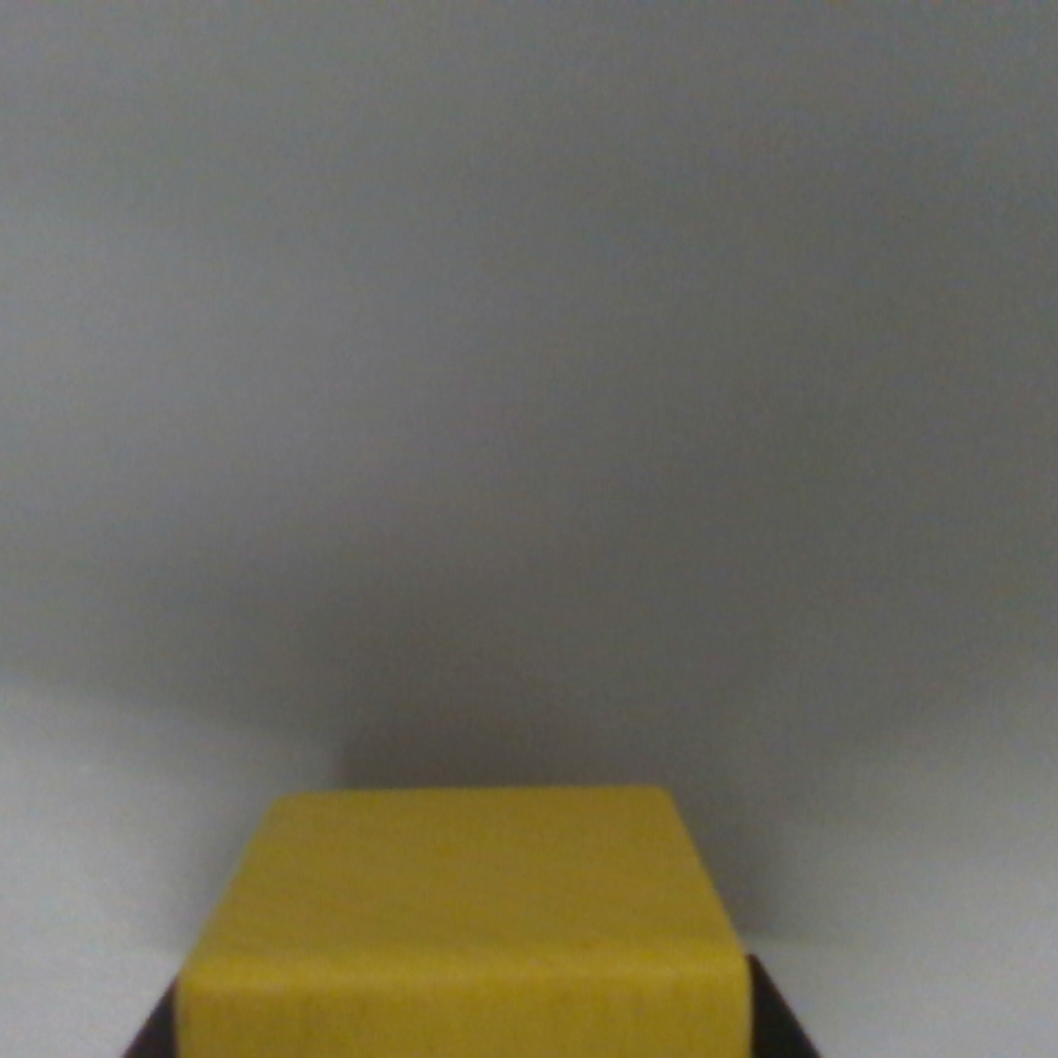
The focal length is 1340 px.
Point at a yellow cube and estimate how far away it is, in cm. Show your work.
Pixel: (391, 924)
Opposite edges: (210, 922), (728, 922)
Size in the image = 728 - 210 = 518 px
True size ≈ 4.1 cm
Depth = focal length · true size / size in the image = 1340 · 4.1 / 518 = 10.6 cm
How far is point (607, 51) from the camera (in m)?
0.142
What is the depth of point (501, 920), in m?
0.108
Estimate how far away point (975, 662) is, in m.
0.151
